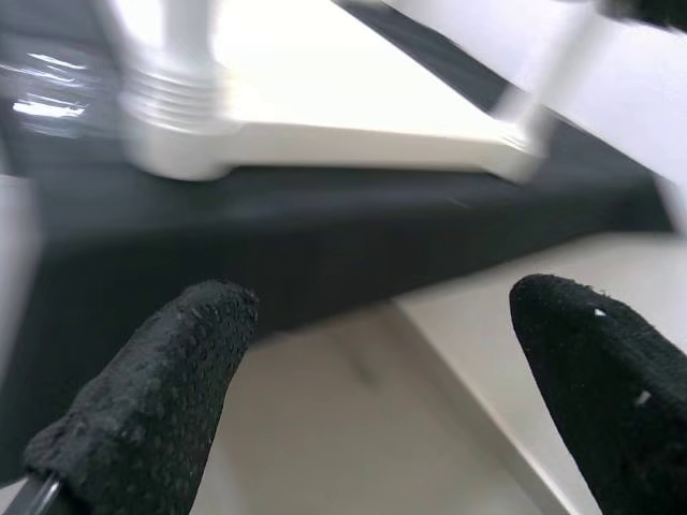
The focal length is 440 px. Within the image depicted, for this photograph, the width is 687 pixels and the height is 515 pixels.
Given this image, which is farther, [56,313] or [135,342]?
[56,313]

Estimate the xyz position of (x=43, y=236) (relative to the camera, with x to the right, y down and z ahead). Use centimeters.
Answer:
(-14.3, -1.1, 20.2)

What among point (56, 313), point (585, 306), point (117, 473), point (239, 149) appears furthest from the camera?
point (239, 149)

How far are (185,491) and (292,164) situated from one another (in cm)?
28.6

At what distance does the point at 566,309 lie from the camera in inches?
3.21

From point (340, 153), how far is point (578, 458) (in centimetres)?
30.3

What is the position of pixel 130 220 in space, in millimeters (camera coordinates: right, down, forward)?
(-117, -21, 230)

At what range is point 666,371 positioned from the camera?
0.06 metres

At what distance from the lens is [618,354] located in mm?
68

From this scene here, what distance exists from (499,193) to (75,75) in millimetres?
376

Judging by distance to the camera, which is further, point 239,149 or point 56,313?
point 239,149

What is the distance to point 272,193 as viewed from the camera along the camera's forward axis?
0.979ft

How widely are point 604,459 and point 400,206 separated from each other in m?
0.29

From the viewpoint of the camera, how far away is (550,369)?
0.279 feet

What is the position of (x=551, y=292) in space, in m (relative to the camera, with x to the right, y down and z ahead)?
(0.040, 0.006, 0.088)

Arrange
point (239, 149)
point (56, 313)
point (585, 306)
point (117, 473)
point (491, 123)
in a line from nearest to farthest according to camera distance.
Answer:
point (117, 473), point (585, 306), point (56, 313), point (239, 149), point (491, 123)

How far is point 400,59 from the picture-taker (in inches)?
23.12

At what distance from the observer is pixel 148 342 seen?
0.07 meters

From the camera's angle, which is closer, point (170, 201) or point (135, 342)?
point (135, 342)

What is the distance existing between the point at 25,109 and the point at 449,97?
0.43 meters

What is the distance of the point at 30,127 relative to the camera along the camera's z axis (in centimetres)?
25.1

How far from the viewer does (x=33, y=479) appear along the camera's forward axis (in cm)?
5.4

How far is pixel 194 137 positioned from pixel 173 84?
0.03 metres
